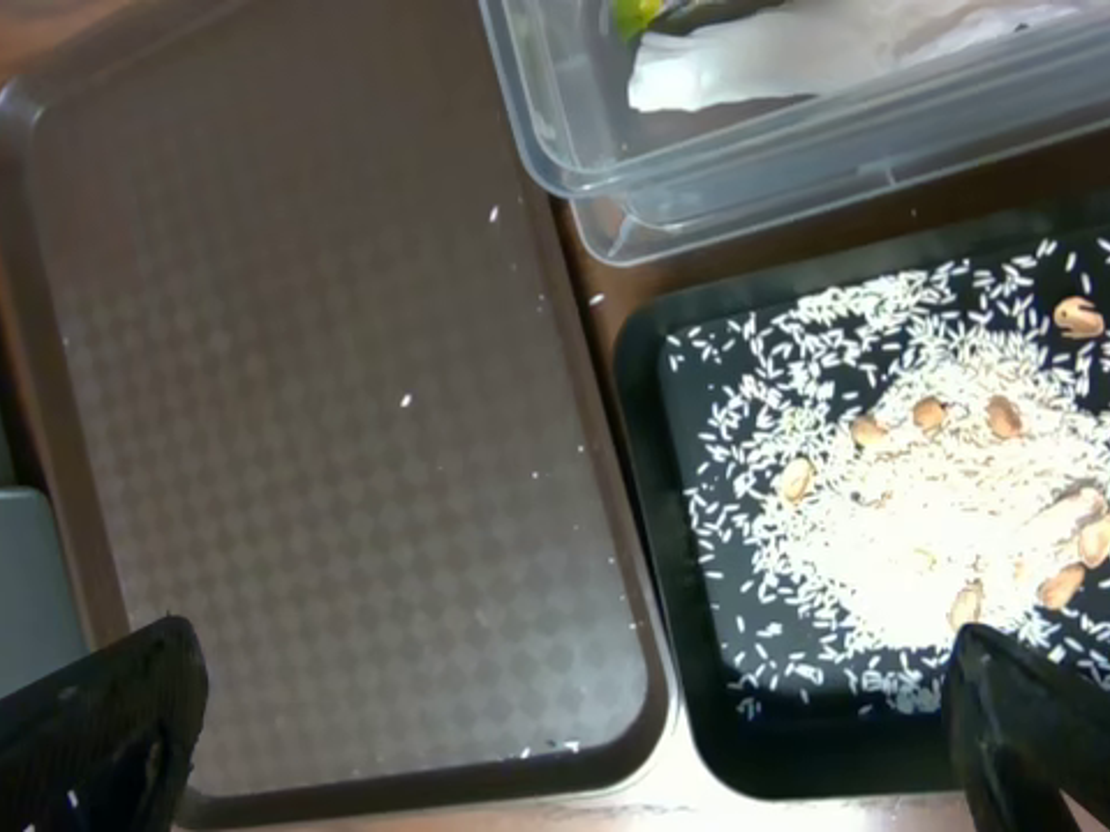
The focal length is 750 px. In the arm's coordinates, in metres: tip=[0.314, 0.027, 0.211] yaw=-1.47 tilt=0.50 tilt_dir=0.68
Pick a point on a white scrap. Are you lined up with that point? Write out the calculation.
White scrap: at (731, 68)
Going straight down, the gripper lands at: (723, 490)
Offset right in the picture ≈ 0.004 m
Offset up in the picture ≈ 0.160 m
Picture right, in the arm's axes = (cos(yaw), sin(yaw)) = (cos(-1.47), sin(-1.47)) = (0.101, -0.995)
Picture up, in the arm's axes = (-sin(yaw), cos(yaw)) = (0.995, 0.101)
Move = offset right × picture right + offset up × picture up = 0.004 × (0.101, -0.995) + 0.160 × (0.995, 0.101) = (0.160, 0.012) m
Target = tip + move = (0.314, 0.027) + (0.160, 0.012) = (0.474, 0.039) m
Distance to move = √(0.160² + 0.012²) = 0.160 m
Lined up (within 0.02 m)? 0.160 ≥ 0.02, so no
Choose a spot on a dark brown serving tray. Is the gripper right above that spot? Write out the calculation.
Dark brown serving tray: at (294, 347)
Going straight down, the gripper lands at: (723, 490)
Offset right in the picture ≈ -0.202 m
Offset up in the picture ≈ 0.062 m
Picture right, in the arm's axes = (cos(yaw), sin(yaw)) = (cos(-1.47), sin(-1.47)) = (0.101, -0.995)
Picture up, in the arm's axes = (-sin(yaw), cos(yaw)) = (0.995, 0.101)
Move = offset right × picture right + offset up × picture up = -0.202 × (0.101, -0.995) + 0.062 × (0.995, 0.101) = (0.041, 0.207) m
Target = tip + move = (0.314, 0.027) + (0.041, 0.207) = (0.355, 0.234) m
Distance to move = √(0.041² + 0.207²) = 0.211 m
Lined up (within 0.02 m)? 0.211 ≥ 0.02, so no
